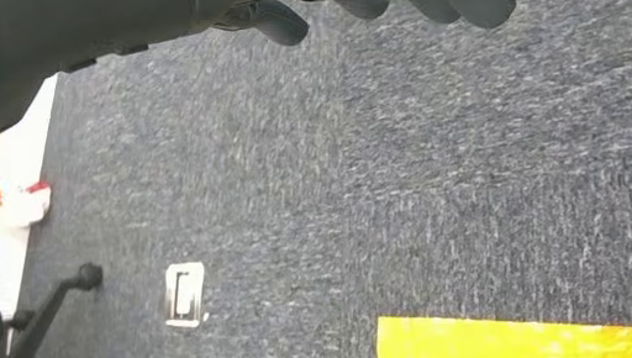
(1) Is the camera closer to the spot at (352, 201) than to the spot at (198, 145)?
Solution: Yes.
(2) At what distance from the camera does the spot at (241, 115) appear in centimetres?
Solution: 116.6
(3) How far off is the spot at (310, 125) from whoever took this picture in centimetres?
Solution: 98.7
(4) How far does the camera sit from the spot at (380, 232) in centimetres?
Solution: 81.3
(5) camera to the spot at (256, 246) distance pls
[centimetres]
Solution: 105.1
